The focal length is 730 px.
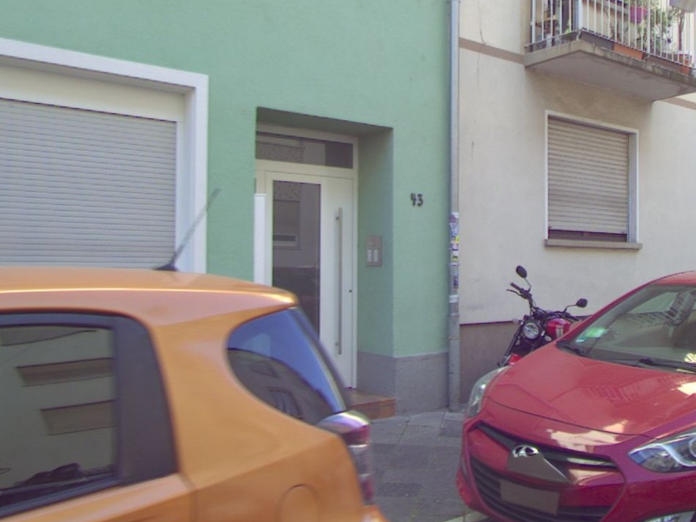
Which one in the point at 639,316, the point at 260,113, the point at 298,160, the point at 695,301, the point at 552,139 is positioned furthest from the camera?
the point at 552,139

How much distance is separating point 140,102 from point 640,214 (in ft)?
21.2

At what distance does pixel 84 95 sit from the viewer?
5600 mm

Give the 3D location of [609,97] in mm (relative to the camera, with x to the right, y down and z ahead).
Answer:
(3298, -1983, 8872)

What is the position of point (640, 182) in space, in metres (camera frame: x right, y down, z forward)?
(3.87, -0.99, 9.28)

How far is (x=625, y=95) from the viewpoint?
356 inches

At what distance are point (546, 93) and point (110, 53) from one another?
15.9 feet

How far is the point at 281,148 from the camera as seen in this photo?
23.0ft

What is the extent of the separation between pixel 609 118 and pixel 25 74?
6549 millimetres

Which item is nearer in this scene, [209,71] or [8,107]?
[8,107]

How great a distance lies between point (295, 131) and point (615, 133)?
4518 mm

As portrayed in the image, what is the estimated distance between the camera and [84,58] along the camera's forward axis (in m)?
5.43

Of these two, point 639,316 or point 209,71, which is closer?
point 639,316

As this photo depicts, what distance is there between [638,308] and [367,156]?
11.5 feet

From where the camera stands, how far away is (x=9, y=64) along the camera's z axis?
208 inches

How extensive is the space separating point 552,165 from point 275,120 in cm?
346

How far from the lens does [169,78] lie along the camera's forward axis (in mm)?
5720

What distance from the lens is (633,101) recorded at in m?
9.17

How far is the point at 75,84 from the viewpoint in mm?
5542

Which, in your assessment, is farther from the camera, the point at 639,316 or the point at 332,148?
the point at 332,148

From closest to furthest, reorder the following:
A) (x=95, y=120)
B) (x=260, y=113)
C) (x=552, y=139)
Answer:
(x=95, y=120) → (x=260, y=113) → (x=552, y=139)

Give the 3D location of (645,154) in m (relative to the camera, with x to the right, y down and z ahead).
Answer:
(3.95, -1.37, 9.30)

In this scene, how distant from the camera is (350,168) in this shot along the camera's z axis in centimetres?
743
